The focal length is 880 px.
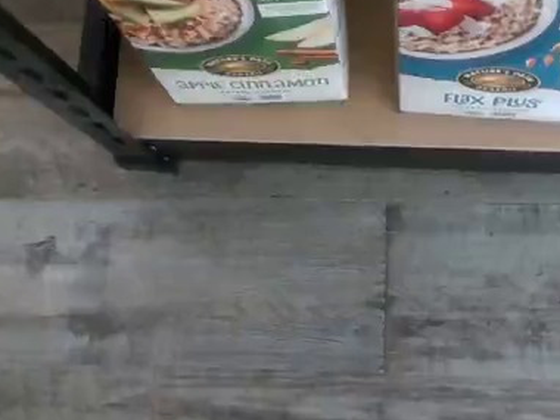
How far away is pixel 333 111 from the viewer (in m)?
0.630

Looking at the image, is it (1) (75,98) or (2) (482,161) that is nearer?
(1) (75,98)

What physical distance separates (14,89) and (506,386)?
1.529 ft

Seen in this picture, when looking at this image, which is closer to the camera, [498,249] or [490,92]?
[490,92]

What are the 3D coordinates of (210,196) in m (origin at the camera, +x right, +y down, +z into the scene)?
(-0.056, -0.011, 0.715)

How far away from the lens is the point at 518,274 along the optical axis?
0.665 meters

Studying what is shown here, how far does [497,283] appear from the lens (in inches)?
26.23

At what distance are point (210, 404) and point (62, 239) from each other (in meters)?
0.179

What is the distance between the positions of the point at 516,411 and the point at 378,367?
106 mm

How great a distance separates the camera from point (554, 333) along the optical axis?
2.144ft

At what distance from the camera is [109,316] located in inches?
28.02

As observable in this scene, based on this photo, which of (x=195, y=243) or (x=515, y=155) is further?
(x=195, y=243)

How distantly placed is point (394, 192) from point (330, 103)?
0.102 m

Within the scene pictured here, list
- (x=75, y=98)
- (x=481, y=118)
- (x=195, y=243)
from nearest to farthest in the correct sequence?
(x=75, y=98), (x=481, y=118), (x=195, y=243)

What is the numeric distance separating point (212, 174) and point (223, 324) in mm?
120

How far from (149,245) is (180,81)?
6.82 inches

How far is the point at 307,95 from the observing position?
0.607m

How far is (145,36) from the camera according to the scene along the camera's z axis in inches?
20.41

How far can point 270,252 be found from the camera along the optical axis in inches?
27.52

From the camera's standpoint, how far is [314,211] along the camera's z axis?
2.294 feet

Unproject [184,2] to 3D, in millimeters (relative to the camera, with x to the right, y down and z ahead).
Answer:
(-50, -110, 474)

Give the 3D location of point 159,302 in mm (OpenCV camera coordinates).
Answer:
(-94, 73, 707)

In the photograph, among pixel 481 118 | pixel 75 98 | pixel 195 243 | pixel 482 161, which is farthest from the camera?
pixel 195 243
